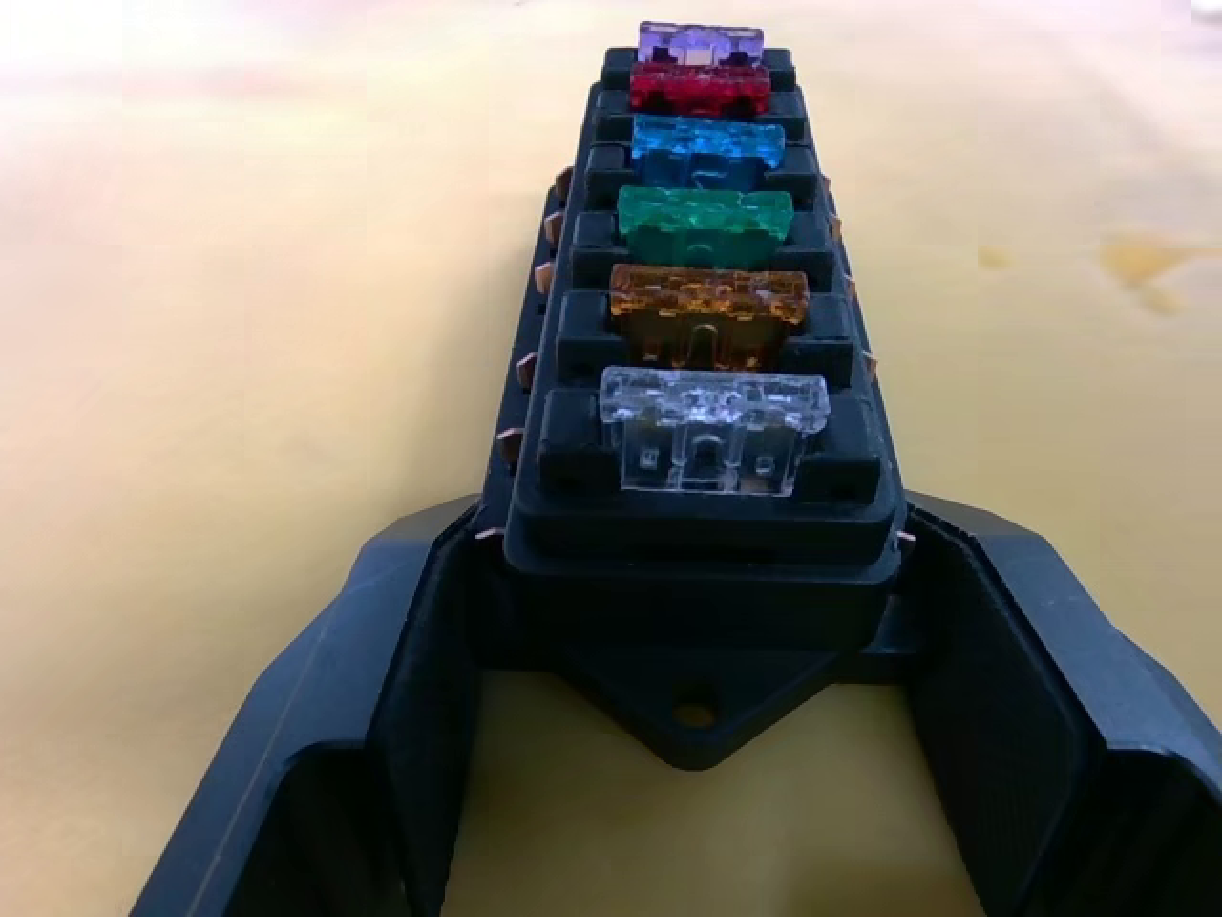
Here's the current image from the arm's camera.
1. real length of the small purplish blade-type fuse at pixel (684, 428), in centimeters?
approximately 2.1cm
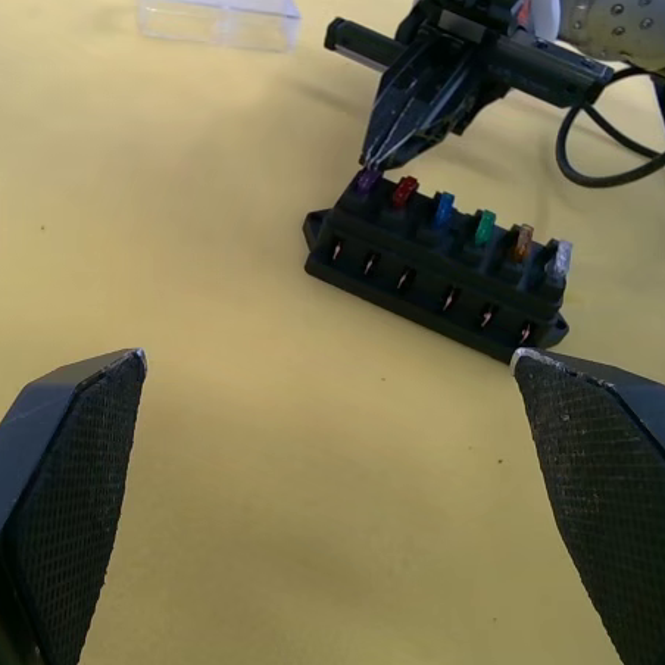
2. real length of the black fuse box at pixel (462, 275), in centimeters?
approximately 10.4cm
